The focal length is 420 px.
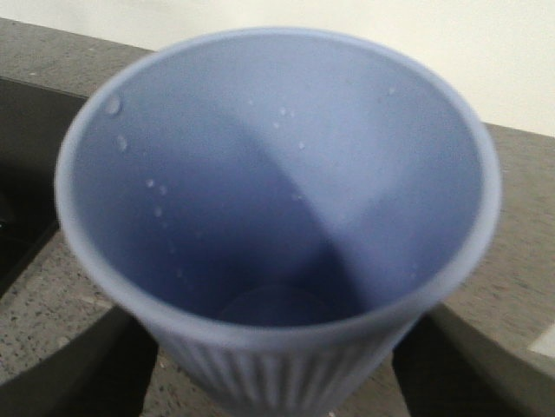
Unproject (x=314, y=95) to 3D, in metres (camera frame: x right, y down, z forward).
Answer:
(0.009, -0.029, 0.118)

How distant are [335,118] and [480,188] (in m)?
0.051

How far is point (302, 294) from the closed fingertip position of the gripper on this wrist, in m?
0.055

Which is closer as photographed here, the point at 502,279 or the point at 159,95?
the point at 159,95

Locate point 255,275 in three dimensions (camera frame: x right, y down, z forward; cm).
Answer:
(-1.0, 3.0, 16.5)

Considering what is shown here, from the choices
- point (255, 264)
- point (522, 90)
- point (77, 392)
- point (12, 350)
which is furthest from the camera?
point (522, 90)

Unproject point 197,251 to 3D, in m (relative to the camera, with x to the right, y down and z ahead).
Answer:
(-0.027, 0.017, 0.136)

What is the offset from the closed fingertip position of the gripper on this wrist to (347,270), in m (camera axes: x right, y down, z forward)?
(0.022, -0.007, 0.031)

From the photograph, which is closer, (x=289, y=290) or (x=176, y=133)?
(x=176, y=133)

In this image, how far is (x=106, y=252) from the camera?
0.245 feet

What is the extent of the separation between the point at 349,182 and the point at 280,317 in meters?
0.066

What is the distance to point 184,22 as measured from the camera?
398 millimetres

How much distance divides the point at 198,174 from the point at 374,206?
5.2 cm

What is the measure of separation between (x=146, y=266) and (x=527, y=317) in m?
0.234

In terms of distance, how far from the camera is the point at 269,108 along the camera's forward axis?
0.393 ft

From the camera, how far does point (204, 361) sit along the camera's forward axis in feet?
0.234

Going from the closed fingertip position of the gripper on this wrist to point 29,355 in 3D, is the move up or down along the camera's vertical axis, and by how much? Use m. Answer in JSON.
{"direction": "down", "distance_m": 0.045}

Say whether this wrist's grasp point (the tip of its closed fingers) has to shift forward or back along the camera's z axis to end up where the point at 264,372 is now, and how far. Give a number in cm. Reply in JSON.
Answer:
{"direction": "back", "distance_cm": 4.8}

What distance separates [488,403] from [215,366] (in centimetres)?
4.5

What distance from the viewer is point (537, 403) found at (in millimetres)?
63

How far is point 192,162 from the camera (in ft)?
0.387

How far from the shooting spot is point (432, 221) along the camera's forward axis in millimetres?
98

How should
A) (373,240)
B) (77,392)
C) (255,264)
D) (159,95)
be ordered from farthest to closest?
1. (255,264)
2. (373,240)
3. (159,95)
4. (77,392)

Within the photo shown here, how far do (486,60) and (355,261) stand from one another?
0.280 metres

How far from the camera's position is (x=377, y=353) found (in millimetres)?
74

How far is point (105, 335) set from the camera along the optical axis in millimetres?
86
